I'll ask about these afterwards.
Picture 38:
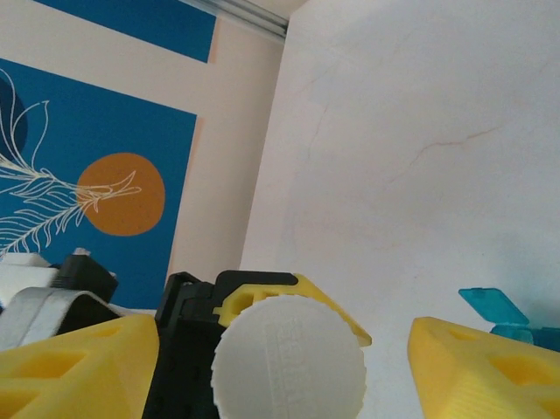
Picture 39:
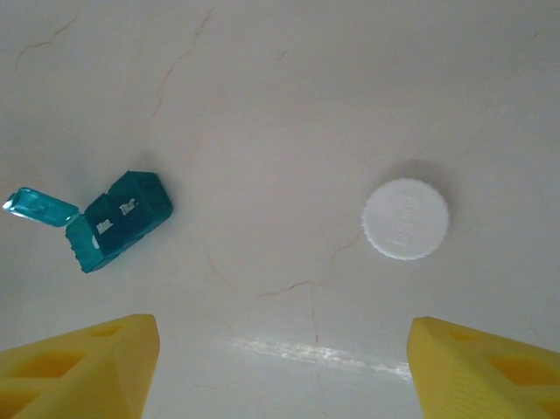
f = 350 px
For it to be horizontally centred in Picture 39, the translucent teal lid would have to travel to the right.
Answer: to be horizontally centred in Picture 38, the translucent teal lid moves left.
